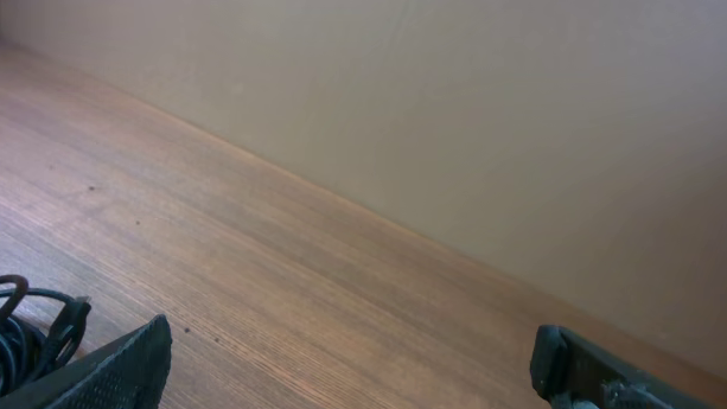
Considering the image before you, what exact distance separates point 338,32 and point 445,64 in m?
0.17

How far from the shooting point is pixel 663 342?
58.3cm

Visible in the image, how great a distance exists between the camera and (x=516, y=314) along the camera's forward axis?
0.52 meters

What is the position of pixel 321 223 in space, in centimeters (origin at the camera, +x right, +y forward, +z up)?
(-6.1, 56.1, -2.7)

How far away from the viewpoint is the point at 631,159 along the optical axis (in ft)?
1.72

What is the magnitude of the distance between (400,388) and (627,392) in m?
0.30

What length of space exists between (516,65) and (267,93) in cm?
39.8

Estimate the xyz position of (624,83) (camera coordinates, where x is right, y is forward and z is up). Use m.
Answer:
(0.340, 0.501, 0.158)

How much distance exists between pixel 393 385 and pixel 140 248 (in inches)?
10.94

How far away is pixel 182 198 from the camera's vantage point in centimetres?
48.7

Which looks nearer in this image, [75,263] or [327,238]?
[75,263]

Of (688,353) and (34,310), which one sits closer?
(34,310)

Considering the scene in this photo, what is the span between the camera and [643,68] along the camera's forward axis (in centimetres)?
49.0

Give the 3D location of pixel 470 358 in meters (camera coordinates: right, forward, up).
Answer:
(0.113, 0.410, -0.164)

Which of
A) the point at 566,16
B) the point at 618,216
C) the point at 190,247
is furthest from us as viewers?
the point at 618,216

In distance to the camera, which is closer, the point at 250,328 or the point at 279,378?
the point at 279,378

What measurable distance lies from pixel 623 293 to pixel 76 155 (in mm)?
792

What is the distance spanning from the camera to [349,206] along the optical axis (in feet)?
2.12

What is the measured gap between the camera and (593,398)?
7.7 centimetres

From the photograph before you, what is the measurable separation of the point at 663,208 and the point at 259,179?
1.927 feet

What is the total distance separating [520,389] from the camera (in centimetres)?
39.5

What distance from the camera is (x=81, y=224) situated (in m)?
0.38

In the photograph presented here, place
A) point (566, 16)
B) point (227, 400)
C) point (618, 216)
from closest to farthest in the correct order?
point (227, 400)
point (566, 16)
point (618, 216)
